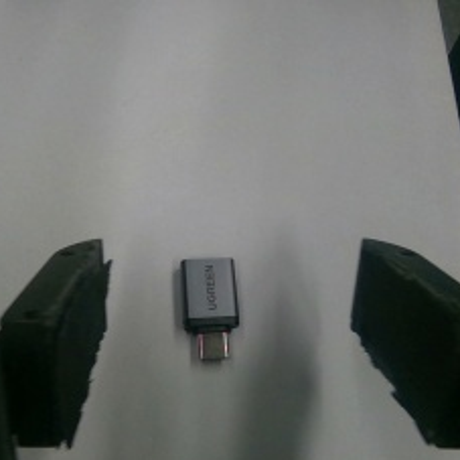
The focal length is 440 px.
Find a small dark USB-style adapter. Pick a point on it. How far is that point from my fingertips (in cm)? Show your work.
Where the fingertips would meet: at (230, 272), depth ≈ 11.4 cm
Small dark USB-style adapter: at (211, 315), depth ≈ 11.2 cm
Ahead = object depth - fingertip depth = 11.2 - 11.4 = -0.2 cm
Right of the fingertips ≈ -0.5 cm
Down from the fingertips ≈ 1.1 cm
Total distance = √(ahead² + right² + down²) = √((-0.2)² + (-0.5)² + 1.1²) = 1.2 cm
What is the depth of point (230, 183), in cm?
13.6
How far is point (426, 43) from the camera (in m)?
0.17
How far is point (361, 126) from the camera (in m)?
0.15
